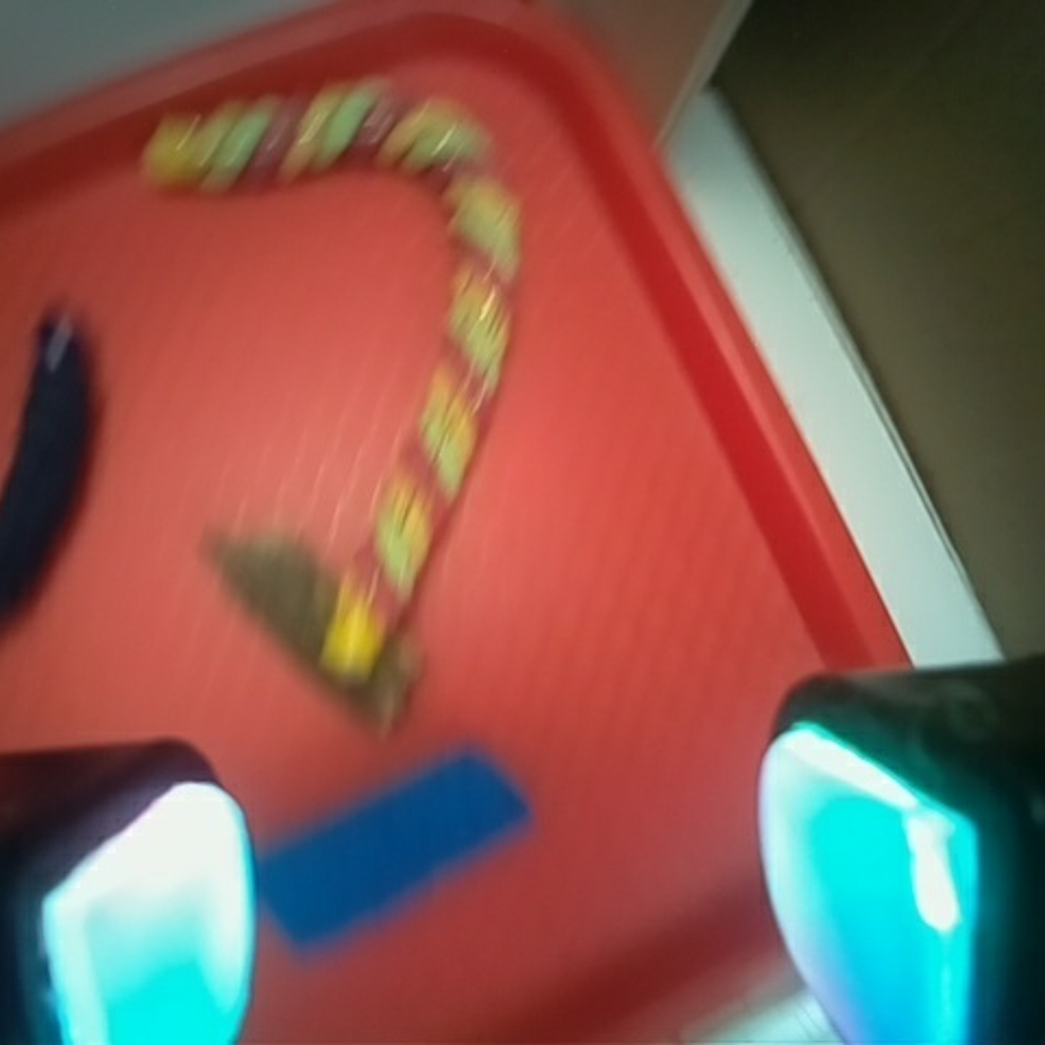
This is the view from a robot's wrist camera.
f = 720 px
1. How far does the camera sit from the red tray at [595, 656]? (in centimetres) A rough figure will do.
21 centimetres.
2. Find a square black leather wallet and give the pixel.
Not in the image.
